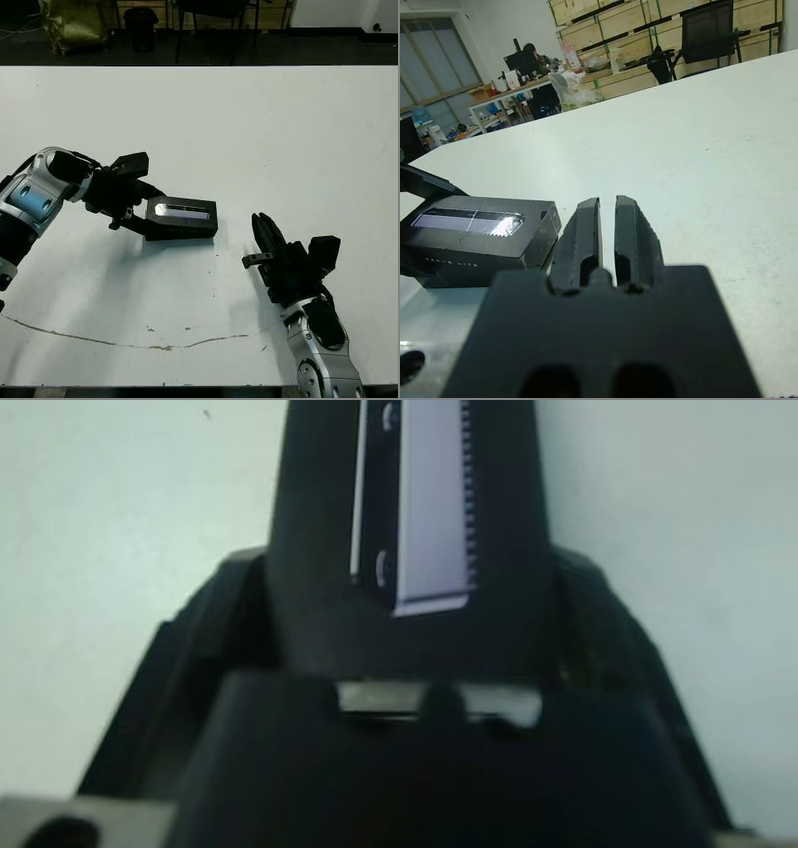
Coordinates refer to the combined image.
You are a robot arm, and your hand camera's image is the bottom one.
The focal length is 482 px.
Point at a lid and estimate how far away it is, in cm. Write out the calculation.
Location: (405, 463)
Edges: (280, 467), (538, 467)
Size in the image = 538 − 280 = 258 px
Physical size ≈ 5.5 cm
Depth = focal length × physical size ÷ size in the image = 482 × 5.5 ÷ 258 = 10.3 cm
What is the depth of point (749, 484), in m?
0.146
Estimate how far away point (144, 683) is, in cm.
7.4
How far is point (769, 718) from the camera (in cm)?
13.3
